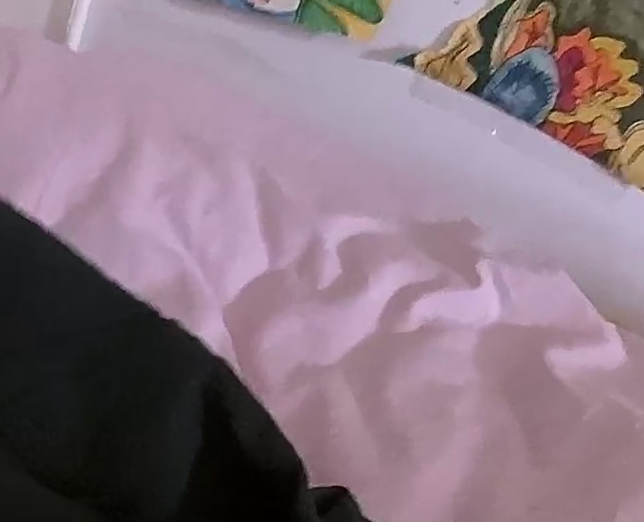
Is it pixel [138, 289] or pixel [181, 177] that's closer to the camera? pixel [138, 289]
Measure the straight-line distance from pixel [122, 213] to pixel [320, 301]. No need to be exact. 11 cm
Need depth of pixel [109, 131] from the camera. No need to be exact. 31 cm
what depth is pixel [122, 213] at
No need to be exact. 28 cm
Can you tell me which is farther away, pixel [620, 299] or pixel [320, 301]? pixel [620, 299]
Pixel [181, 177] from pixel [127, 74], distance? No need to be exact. 16 cm
